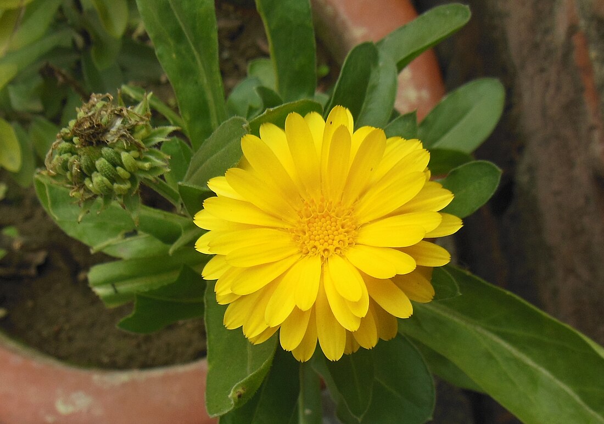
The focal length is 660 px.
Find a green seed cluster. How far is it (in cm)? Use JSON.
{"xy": [107, 150], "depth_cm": 14.5}
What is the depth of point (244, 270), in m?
0.146
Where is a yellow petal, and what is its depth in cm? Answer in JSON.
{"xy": [240, 212], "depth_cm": 15.0}
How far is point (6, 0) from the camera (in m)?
0.201
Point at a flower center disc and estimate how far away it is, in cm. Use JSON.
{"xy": [324, 228], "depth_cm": 16.1}
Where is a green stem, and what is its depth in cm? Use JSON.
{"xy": [163, 191], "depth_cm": 17.1}
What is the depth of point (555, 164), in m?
0.228
